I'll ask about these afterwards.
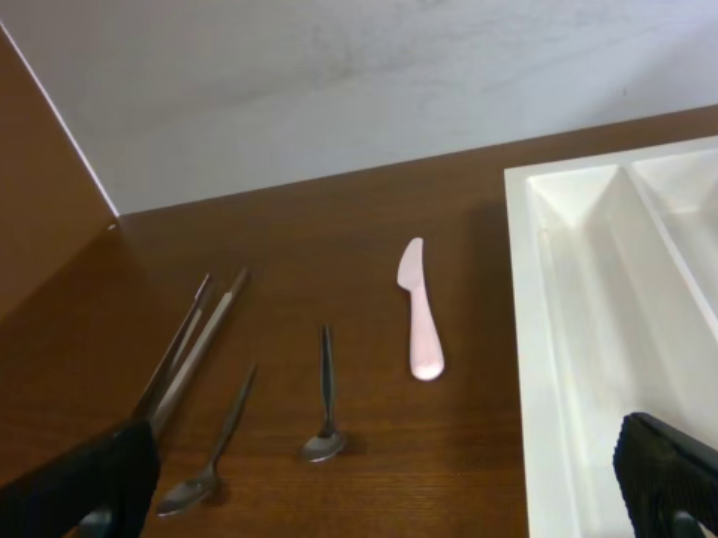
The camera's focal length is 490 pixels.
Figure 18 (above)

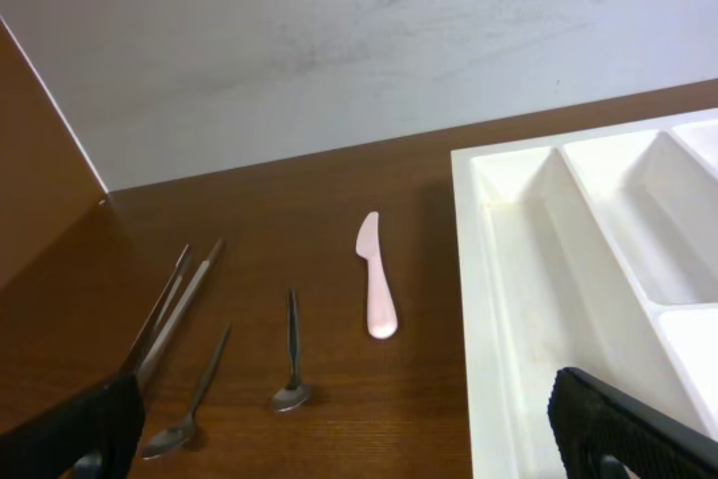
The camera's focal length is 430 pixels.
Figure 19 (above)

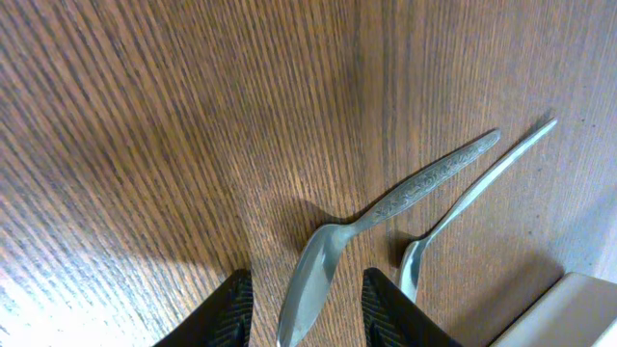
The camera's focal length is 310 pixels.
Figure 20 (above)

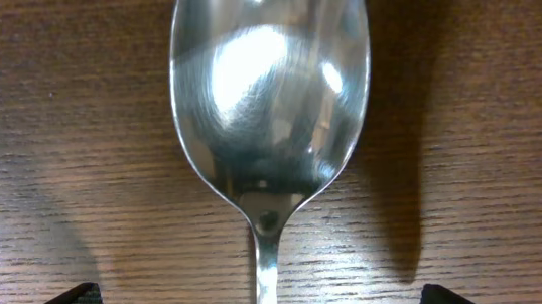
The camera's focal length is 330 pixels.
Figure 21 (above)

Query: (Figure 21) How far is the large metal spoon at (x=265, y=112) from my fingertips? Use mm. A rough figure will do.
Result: 55
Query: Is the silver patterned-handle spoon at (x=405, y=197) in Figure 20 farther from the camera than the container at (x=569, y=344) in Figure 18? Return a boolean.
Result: False
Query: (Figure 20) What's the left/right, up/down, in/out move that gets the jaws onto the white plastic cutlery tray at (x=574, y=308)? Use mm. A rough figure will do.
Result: 204 to the right, 125 down, 98 forward
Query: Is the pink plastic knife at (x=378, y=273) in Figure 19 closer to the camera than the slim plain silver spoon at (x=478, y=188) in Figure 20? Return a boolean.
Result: False
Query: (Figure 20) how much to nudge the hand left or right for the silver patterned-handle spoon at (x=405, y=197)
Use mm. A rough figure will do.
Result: 39 to the right
